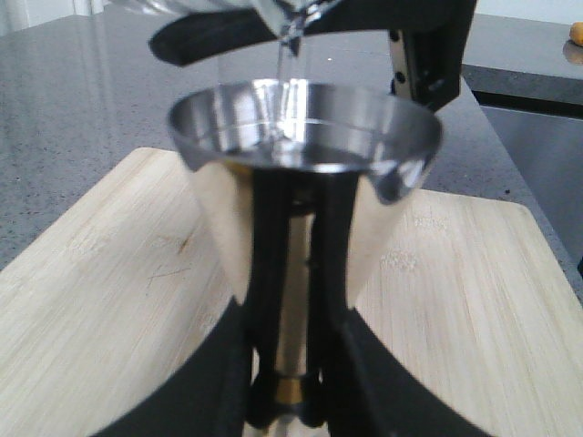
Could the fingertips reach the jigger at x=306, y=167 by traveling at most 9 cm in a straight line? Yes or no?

yes

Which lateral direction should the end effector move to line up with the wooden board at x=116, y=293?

left

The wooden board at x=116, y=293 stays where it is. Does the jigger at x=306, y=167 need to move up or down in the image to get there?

down

